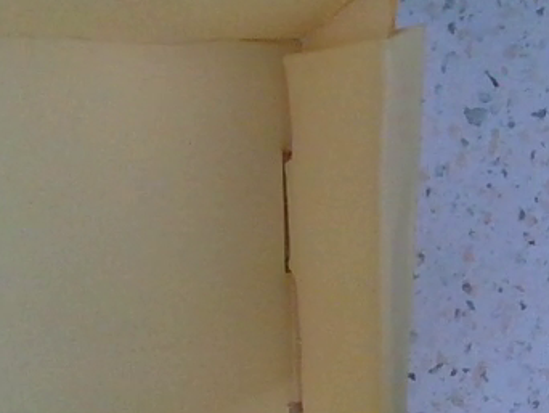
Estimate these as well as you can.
I'm trying to tell which is farther from the camera, the spot at x=241, y=40 or the spot at x=402, y=155. -> The spot at x=241, y=40.
hey which is further back, the spot at x=427, y=196 or the spot at x=355, y=195 -> The spot at x=427, y=196.
Is the spot at x=13, y=380 less than 20 cm out from the lens? True or false? -> True.
Depth estimate for the spot at x=174, y=232, please. -> 9.8 cm.
please estimate depth for the spot at x=225, y=155 -> 9.7 cm.
In the actual world, the spot at x=13, y=380 is how far from the spot at x=174, y=232? -> 3.2 cm.
